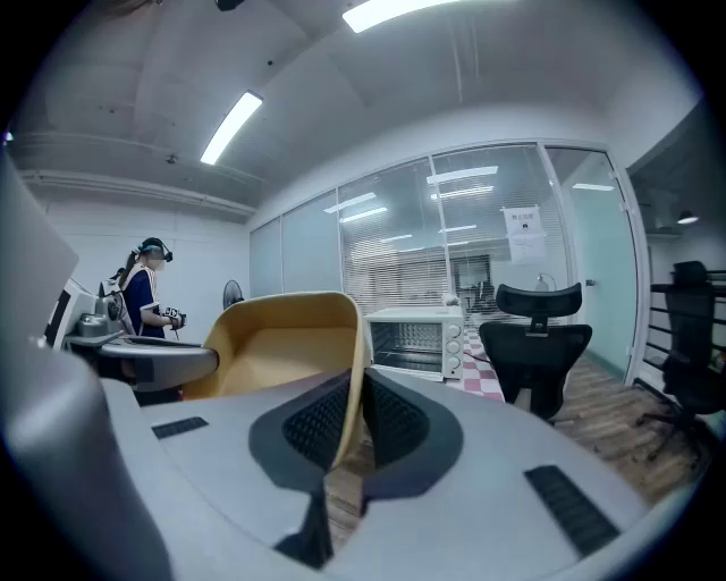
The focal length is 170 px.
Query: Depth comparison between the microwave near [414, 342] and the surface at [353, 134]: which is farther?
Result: The surface at [353, 134].
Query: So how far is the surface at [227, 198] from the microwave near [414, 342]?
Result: Approx. 12.1 feet.
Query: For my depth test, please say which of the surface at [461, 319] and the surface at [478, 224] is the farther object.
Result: The surface at [478, 224].
